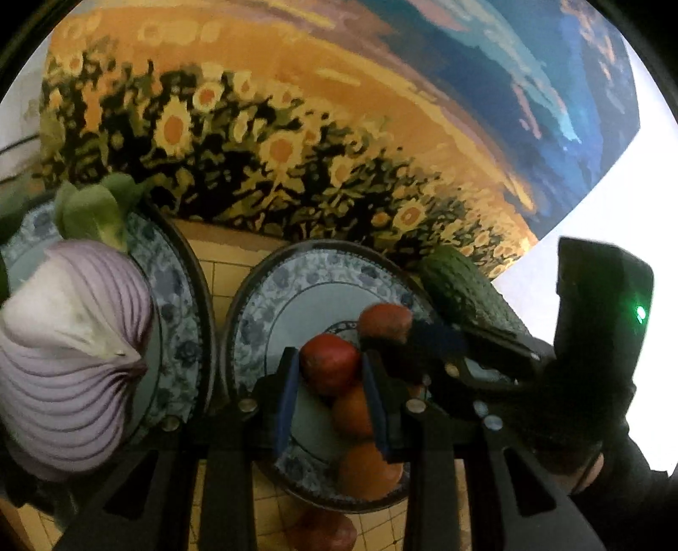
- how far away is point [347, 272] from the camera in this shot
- Point [347, 272] lies at roughly 18.6 cm from the camera.
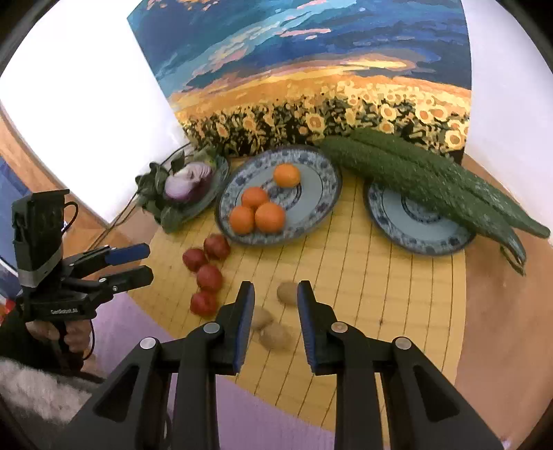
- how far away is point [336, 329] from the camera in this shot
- Point [336, 329] lies at roughly 7.6 cm from the camera.
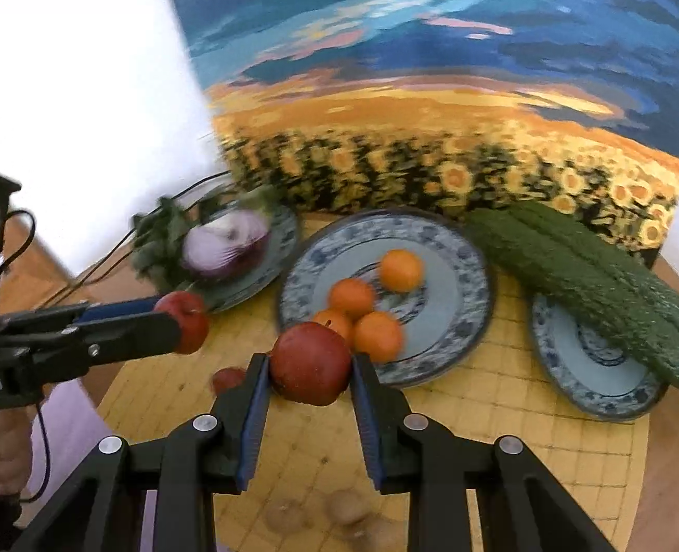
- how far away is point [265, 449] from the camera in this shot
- Point [265, 449] lies at roughly 19.4 cm from the camera.
